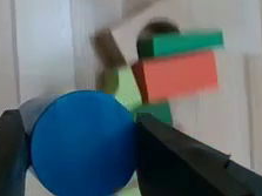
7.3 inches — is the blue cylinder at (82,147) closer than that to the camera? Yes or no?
yes
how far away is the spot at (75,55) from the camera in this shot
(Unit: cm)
30.0
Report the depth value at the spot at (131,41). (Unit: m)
0.285
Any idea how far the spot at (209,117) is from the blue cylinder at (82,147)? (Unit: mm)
266
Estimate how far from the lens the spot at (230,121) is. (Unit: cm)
36.2
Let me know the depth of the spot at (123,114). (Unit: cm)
10.2
